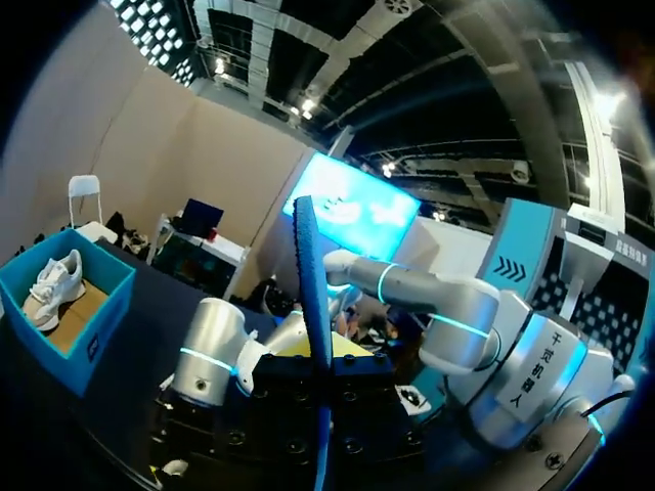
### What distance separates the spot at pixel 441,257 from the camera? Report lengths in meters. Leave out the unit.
2.791

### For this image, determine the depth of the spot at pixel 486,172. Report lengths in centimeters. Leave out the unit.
446.2

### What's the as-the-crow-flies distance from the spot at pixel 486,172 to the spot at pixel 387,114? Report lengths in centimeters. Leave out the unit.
318.2

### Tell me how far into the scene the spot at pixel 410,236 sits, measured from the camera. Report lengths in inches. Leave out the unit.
97.0

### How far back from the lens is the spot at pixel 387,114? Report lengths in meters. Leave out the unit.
4.826

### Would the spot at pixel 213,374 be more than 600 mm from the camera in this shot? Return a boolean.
False

